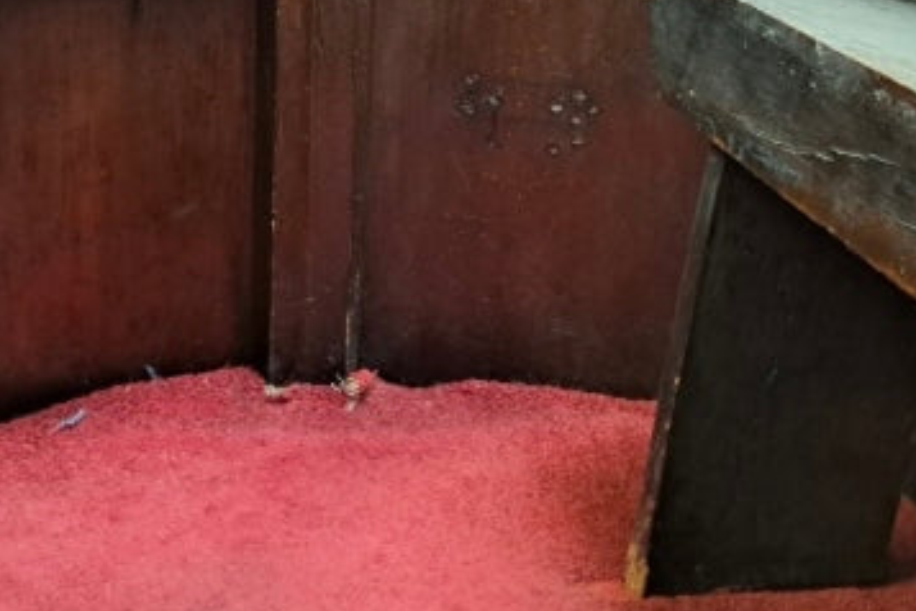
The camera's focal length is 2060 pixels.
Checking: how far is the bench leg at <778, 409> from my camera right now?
199.6 centimeters
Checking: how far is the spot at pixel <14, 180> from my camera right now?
230.5 centimeters
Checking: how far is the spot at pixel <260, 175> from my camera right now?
246.2 centimeters
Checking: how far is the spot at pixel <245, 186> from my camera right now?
246.9 centimeters
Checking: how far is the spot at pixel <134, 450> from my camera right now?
232.5 centimeters
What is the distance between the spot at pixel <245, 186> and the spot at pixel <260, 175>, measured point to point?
2.3 centimeters
